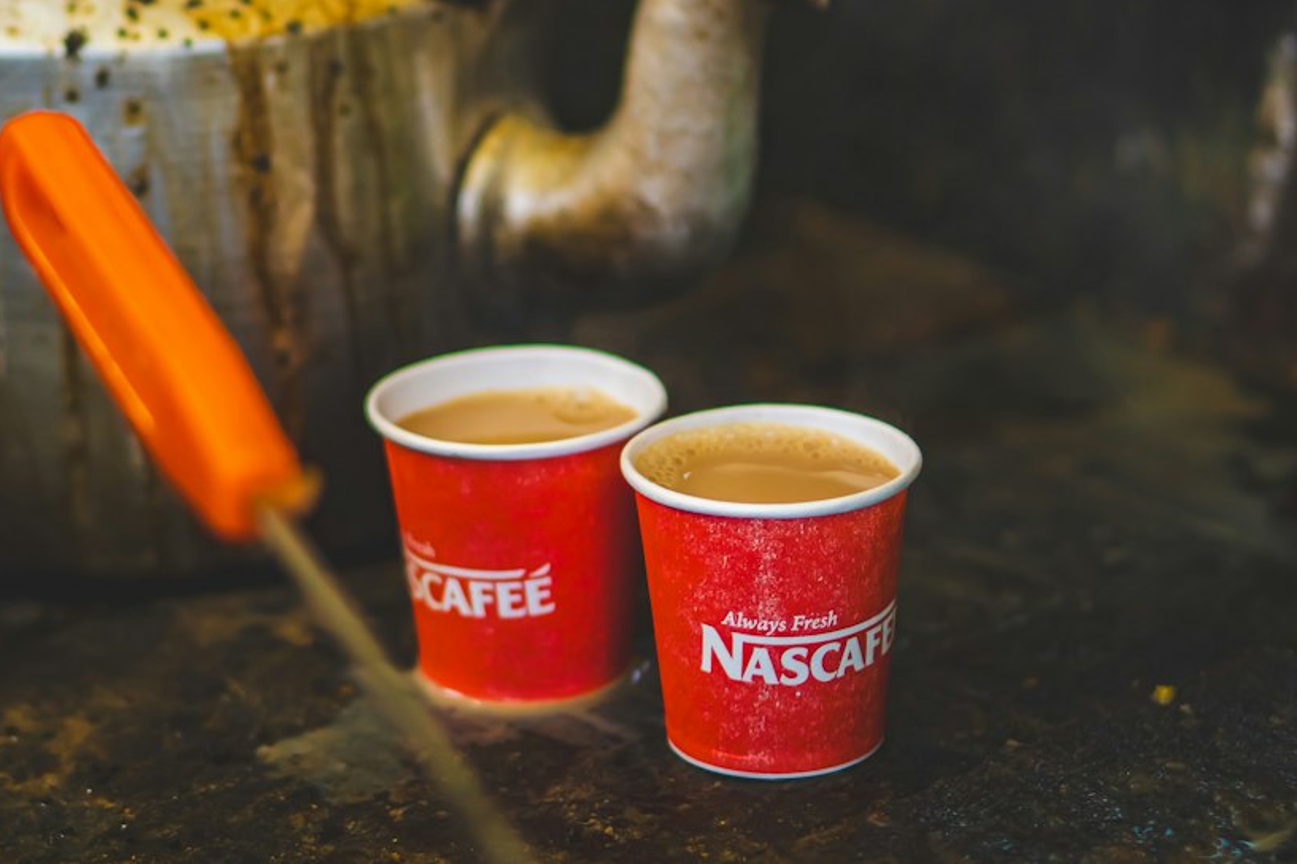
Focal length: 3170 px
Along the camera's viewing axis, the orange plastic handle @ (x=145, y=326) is 0.59 meters out.
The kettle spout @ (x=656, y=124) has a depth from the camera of 0.71 meters.
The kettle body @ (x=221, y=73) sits 0.70 meters from the camera.
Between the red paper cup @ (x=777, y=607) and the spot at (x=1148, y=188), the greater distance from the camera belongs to the spot at (x=1148, y=188).
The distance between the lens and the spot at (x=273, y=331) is 0.71 meters.
